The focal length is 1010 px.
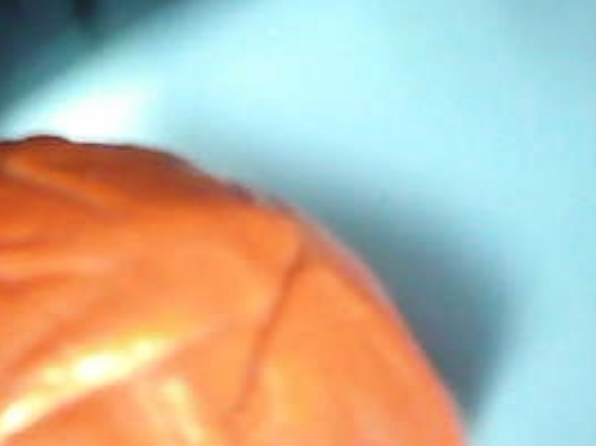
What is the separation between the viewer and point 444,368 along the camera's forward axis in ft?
0.967

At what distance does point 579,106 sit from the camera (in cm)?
28.7

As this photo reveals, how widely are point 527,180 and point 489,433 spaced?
0.072 m

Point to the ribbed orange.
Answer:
[48,429]

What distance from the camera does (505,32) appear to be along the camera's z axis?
0.282 metres

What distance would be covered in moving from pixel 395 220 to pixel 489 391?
5.5 cm

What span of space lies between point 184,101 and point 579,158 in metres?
0.108

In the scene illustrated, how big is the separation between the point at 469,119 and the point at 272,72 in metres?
0.055

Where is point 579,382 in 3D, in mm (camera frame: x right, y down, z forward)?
(77, 44, 300)

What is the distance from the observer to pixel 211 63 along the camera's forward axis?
0.273m

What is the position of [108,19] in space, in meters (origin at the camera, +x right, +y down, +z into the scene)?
(-0.047, -0.051, 0.247)

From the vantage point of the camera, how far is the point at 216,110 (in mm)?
275

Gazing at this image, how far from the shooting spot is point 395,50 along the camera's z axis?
10.99 inches

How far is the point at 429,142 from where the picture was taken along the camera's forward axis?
0.284 m

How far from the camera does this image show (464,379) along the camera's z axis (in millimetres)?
296
